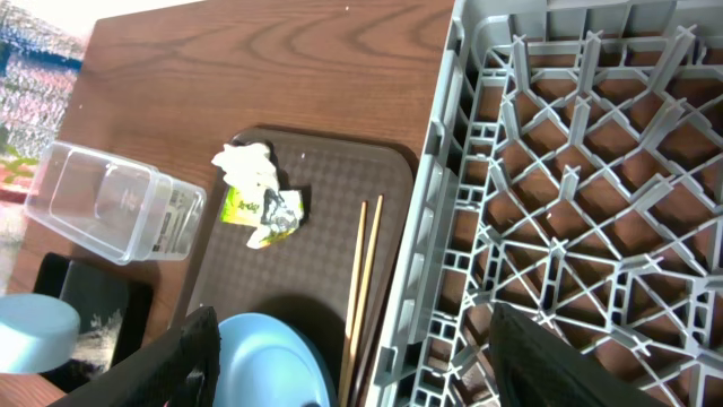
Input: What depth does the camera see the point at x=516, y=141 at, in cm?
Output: About 36.0 cm from the camera.
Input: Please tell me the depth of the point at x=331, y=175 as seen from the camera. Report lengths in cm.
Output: Maybe 45.7 cm.
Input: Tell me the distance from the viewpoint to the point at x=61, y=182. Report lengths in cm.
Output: Approximately 64.4 cm.
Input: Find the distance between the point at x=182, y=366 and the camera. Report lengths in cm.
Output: Approximately 6.8 cm.
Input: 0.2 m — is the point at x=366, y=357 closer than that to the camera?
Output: nope
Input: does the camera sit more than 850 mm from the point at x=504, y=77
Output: nope
